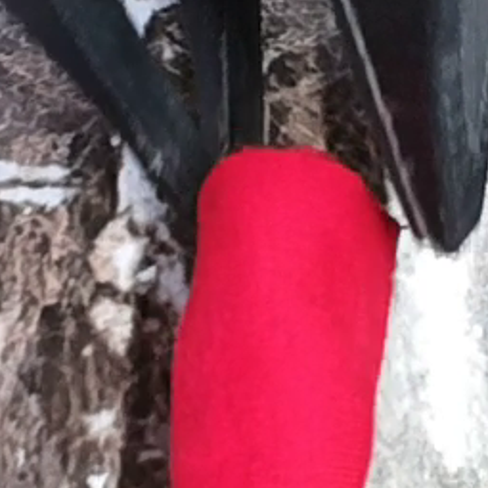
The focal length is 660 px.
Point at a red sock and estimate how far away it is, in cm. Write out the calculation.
Location: (280, 349)
Endpoints: (172, 388), (374, 413)
Span in the image = √((374 − 172)² + (413 − 388)²) = 204 px
Physical span ≈ 2.6 cm
Distance = focal length × physical span / span in the image = 660 × 2.6 / 204 = 8.4 cm
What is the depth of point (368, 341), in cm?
8.8
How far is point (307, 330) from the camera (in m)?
0.079
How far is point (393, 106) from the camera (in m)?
0.080
